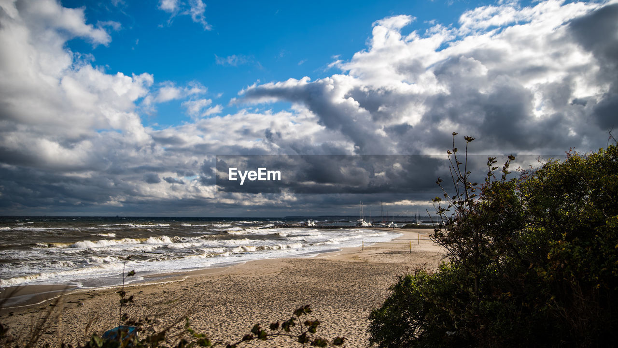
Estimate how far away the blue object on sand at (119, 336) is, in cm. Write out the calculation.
Endpoints: (101, 337), (137, 337)
Real size ~ 27.1 cm
Size in the image = 137 - 101 = 36 px
Focal length ~ 350 px
Distance from the camera = focal length * real size / size in the image = 350 * 27.1 / 36 = 263.5 cm
